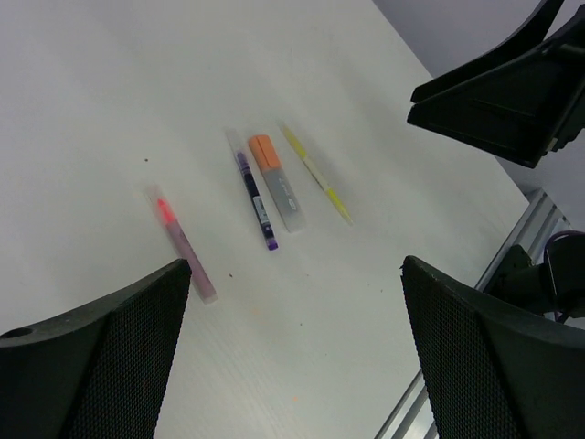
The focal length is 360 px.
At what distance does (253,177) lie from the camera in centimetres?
39.2

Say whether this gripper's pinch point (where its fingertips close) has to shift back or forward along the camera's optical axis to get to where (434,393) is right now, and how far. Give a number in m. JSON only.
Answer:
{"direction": "back", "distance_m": 0.035}

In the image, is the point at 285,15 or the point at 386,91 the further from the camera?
the point at 386,91

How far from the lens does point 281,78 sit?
0.478 m

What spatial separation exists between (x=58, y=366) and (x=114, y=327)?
0.067 feet

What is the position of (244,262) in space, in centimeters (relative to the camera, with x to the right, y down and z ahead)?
(-5.2, 4.0, 34.9)

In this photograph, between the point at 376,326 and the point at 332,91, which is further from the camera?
the point at 332,91

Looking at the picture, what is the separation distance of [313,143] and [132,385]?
1.284 feet

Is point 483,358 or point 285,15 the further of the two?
point 285,15

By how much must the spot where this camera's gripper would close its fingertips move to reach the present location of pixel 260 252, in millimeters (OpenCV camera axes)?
(-36, 13, 212)

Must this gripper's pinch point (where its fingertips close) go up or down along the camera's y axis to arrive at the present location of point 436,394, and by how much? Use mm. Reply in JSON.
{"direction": "down", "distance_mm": 36}

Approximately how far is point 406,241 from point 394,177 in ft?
0.317

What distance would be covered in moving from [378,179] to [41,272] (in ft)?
1.269

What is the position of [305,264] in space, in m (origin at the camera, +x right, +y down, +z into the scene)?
(0.009, 0.046, 0.380)

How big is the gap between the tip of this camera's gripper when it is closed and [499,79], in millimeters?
165

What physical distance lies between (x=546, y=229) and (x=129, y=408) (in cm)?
74.4

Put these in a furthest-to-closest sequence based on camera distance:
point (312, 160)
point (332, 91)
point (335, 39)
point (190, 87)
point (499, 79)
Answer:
point (335, 39) > point (332, 91) > point (312, 160) > point (190, 87) > point (499, 79)

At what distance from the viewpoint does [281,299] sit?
352 mm

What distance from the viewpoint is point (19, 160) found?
292 millimetres

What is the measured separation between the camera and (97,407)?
0.081m

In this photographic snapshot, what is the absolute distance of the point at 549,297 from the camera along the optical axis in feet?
1.435

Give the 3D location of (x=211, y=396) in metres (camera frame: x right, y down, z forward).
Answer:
(-0.070, 0.142, 0.289)

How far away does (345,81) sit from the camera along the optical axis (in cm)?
54.1

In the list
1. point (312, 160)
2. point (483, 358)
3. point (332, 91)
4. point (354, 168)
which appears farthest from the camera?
point (332, 91)

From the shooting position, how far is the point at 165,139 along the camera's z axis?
361mm

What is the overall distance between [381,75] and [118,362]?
1.988ft

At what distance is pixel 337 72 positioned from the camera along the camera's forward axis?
1.774ft
